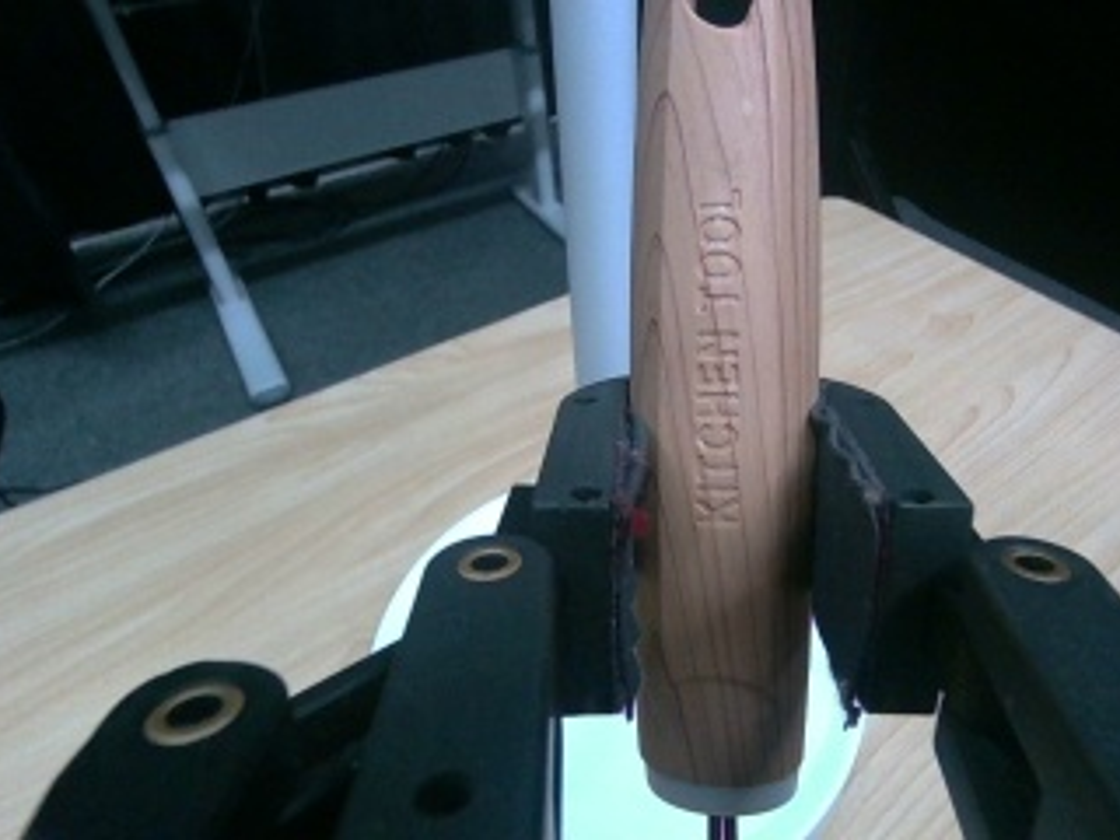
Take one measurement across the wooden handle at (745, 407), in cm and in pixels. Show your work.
True size ≈ 2.2 cm
Edge pixels: (635, 407), (813, 407)
Size in pixels = 813 - 635 = 178 px
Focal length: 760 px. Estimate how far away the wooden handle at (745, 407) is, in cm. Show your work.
Depth = focal length · true size / size in pixels = 760 · 2.2 / 178 = 9.4 cm
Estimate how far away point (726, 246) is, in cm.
9.1
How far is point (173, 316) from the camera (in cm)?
147.6
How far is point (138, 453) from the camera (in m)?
1.206
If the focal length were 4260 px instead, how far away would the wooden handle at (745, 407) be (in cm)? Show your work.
Depth = focal length · true size / size in pixels = 4260 · 2.2 / 178 = 52.7 cm
